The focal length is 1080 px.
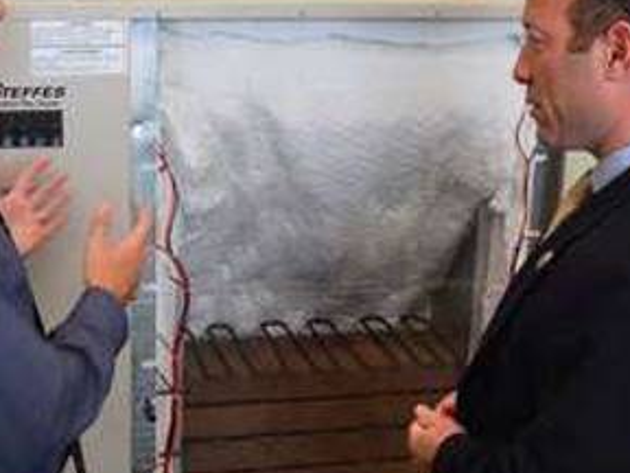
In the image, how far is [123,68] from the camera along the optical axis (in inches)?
57.8

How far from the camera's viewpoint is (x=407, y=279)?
5.86ft

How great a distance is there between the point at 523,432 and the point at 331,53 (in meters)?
0.70

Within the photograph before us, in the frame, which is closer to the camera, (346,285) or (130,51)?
(130,51)

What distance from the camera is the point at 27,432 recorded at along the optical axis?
1077mm

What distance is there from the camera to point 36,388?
3.51ft

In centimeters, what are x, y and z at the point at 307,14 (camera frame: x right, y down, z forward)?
(-1, -32, 155)

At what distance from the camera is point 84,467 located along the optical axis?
155 centimetres

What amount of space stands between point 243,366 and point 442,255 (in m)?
0.37

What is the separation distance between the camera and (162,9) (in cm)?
148

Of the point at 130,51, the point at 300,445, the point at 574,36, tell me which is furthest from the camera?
the point at 300,445

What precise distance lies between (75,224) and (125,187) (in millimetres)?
89

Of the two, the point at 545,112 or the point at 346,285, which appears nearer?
the point at 545,112

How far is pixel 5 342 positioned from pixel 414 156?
825mm

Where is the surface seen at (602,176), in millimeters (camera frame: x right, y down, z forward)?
(307, -65, 1207)

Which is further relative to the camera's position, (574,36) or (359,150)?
(359,150)

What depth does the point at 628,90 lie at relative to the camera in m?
1.16

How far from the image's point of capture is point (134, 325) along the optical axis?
5.10 feet

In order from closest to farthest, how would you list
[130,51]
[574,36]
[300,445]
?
[574,36] < [130,51] < [300,445]

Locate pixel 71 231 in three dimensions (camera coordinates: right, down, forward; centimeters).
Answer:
(-34, -1, 150)

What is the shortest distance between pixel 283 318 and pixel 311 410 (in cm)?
16

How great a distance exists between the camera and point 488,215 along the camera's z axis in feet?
5.71

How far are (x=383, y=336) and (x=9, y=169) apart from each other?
2.29 feet
